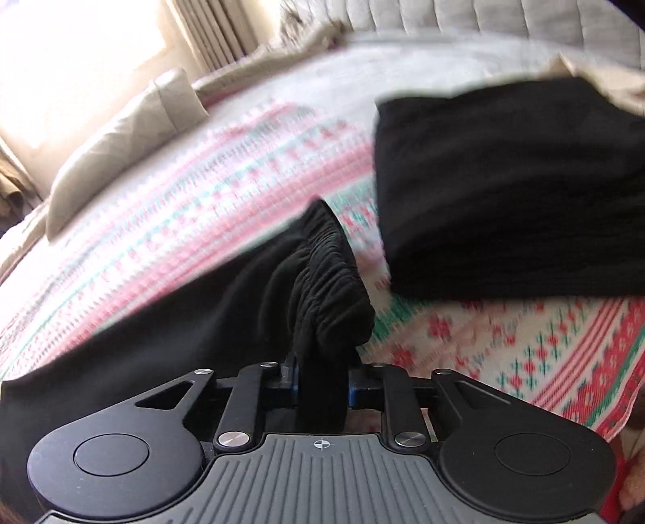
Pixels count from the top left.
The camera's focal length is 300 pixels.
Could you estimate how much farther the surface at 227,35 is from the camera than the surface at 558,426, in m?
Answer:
It's 1.565 meters farther away.
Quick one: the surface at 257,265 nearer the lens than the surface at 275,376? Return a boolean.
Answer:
false
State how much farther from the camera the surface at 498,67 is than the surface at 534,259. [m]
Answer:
The surface at 498,67 sits 0.273 meters further back.
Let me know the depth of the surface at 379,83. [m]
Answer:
Somewhere near 0.489 meters.
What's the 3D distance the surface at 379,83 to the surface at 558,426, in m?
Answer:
That's roughly 0.605 meters.
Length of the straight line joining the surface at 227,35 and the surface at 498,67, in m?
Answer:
It comes to 2.118 meters.
